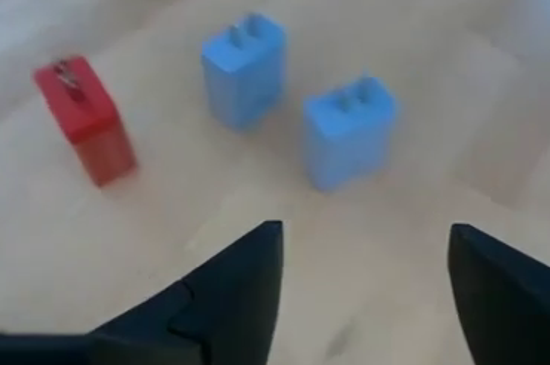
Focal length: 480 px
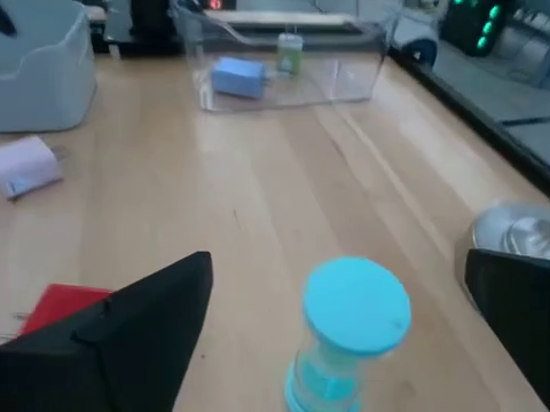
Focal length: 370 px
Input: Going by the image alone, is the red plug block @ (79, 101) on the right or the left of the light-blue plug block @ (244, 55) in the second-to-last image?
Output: left
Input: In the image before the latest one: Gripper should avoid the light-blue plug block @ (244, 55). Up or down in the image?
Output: down
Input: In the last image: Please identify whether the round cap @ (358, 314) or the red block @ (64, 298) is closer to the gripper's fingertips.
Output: round cap
